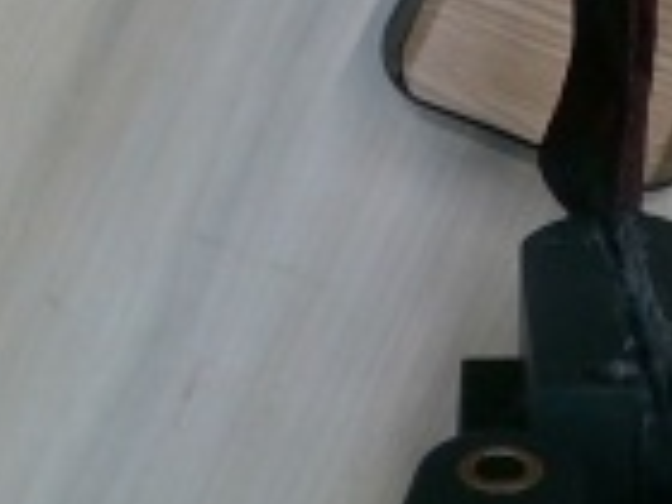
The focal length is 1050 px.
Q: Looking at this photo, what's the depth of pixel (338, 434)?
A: about 0.326 m
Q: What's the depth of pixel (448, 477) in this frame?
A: about 0.072 m
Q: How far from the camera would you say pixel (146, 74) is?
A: about 0.347 m
